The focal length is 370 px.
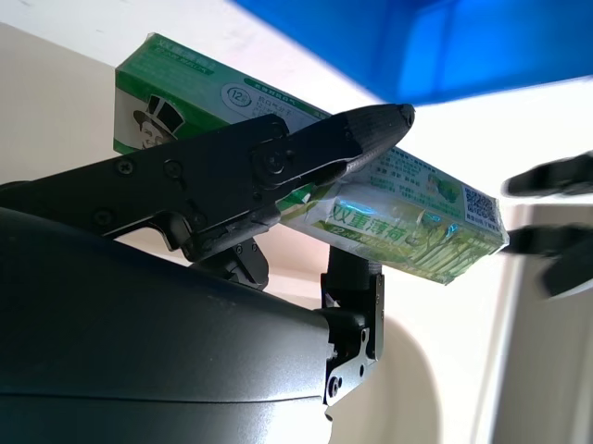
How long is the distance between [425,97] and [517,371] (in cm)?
111.5

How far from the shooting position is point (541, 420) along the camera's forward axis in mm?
996

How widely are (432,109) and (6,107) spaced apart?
0.531m

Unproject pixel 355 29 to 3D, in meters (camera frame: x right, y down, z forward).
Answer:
(0.031, -0.119, 0.223)

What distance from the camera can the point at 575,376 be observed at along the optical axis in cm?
98.0

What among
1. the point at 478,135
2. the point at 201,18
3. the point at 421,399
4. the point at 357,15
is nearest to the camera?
the point at 357,15

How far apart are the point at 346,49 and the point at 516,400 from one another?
1178 millimetres

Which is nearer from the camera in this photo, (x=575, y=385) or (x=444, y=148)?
(x=444, y=148)

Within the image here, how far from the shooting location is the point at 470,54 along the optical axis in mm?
215

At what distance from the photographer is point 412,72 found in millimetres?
241

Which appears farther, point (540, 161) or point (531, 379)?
point (531, 379)

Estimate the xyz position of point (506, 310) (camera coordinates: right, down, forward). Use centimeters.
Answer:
(57.6, 25.0, 102.9)

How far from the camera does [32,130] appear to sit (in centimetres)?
50.8

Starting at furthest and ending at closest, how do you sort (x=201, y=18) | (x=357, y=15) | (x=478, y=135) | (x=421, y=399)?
(x=421, y=399)
(x=478, y=135)
(x=201, y=18)
(x=357, y=15)

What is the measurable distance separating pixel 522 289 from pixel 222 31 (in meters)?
1.139

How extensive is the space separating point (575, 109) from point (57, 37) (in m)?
0.557

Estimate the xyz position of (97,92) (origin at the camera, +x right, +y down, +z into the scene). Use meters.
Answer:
(-0.298, -0.188, 0.521)

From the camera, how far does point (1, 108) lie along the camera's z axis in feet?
1.531

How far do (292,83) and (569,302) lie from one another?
42.39 inches

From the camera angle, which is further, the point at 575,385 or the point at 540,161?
the point at 575,385

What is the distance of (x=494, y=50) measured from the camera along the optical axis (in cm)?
20.5

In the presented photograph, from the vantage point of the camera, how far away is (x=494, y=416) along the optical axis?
1.015m

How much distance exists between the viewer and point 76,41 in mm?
427
